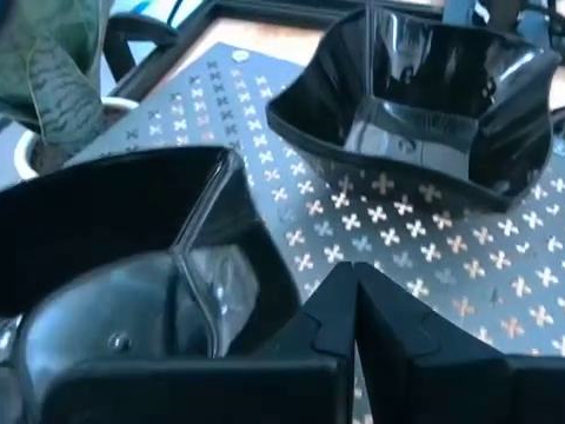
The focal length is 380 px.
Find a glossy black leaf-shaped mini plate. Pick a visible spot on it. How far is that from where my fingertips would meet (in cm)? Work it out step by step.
Where the fingertips would meet: at (355, 282), depth ~ 11.0 cm
Glossy black leaf-shaped mini plate: at (447, 130), depth ~ 17.1 cm
Forward = object depth - fingertip depth = 17.1 - 11.0 = 6.1 cm
Right of the fingertips ~ 4.7 cm
Down from the fingertips ~ -5.7 cm
Distance = sqrt(forward**2 + right**2 + down**2) = sqrt(6.1**2 + 4.7**2 + (-5.7)**2) = 9.6 cm
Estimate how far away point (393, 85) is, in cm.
17.8
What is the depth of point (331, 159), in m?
0.121
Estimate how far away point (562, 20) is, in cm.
45.6
